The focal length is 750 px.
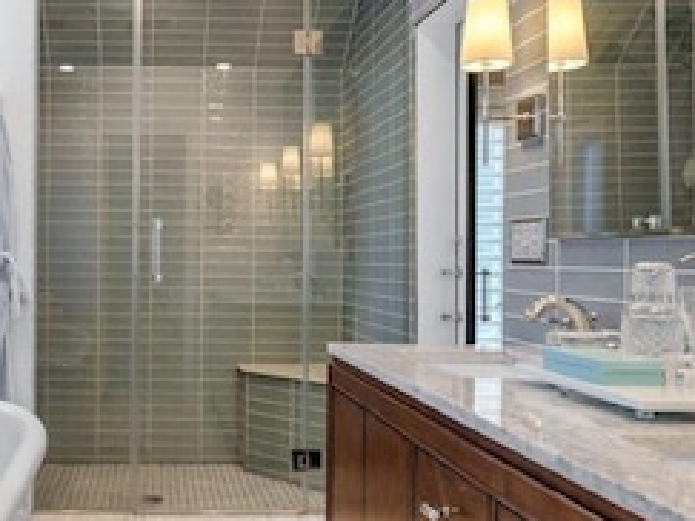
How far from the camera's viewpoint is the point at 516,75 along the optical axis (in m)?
2.49

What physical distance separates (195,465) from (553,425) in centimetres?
275

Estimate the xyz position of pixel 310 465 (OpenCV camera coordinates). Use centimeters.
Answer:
(-21, 93, 348)

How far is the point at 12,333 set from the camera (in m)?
2.77

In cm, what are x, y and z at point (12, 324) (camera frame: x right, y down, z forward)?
(-134, 26, 276)

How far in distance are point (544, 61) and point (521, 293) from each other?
67cm

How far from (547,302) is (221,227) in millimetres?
2139

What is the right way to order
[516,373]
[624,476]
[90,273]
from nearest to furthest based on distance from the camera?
1. [624,476]
2. [516,373]
3. [90,273]

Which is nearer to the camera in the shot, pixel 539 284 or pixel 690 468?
pixel 690 468

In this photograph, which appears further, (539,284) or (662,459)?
(539,284)

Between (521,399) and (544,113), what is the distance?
1.15 m

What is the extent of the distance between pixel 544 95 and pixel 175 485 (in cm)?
224

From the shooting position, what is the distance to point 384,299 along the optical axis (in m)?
3.48

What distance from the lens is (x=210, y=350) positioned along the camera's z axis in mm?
3717

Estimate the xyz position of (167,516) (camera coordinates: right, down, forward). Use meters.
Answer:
(-0.74, 1.04, 2.95)

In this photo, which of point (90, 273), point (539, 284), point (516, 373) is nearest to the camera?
point (516, 373)

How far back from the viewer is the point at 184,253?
3620 mm

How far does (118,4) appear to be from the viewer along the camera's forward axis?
10.7ft

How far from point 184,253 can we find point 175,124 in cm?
64

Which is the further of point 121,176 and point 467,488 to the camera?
point 121,176

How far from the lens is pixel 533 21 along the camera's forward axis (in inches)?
93.9

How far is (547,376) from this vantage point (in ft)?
5.12

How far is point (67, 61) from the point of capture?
331 cm
